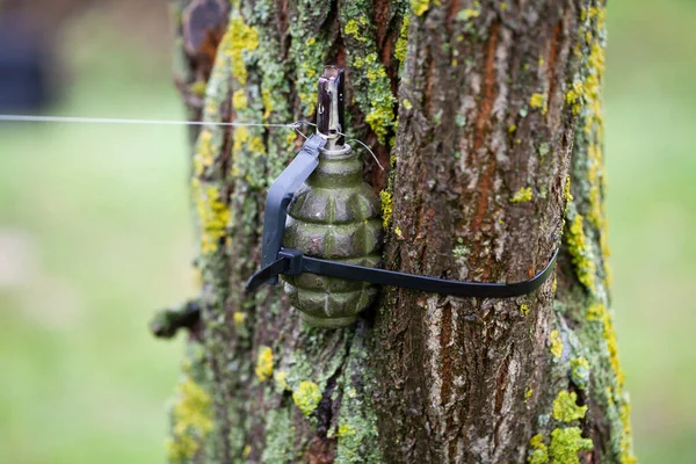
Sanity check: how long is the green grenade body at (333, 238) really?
Around 92 mm
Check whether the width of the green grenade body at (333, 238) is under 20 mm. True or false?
False
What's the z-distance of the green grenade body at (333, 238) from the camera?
Around 583 mm
